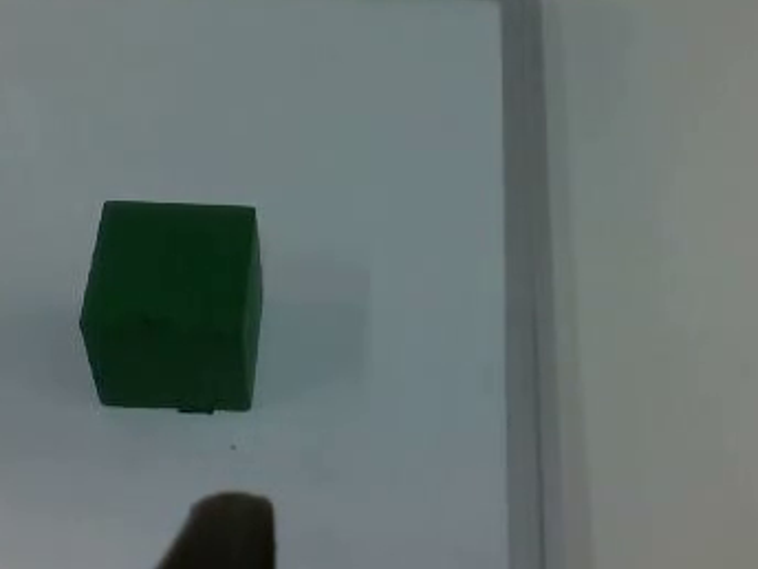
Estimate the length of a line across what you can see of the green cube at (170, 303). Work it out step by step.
Real size ≈ 6.7 cm
Edges: (166, 410), (175, 202)
Size in pixels = sqrt((175 - 166)^2 + (410 - 202)^2) = 208 px
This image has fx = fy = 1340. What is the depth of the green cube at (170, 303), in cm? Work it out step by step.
Depth = focal length * real size / size in pixels = 1340 * 6.7 / 208 = 43.2 cm
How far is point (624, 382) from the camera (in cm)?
44.4
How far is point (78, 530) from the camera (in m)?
0.413
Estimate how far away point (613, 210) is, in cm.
49.3
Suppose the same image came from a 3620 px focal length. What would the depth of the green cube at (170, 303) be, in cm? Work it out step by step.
Depth = focal length * real size / size in pixels = 3620 * 6.7 / 208 = 116.6 cm
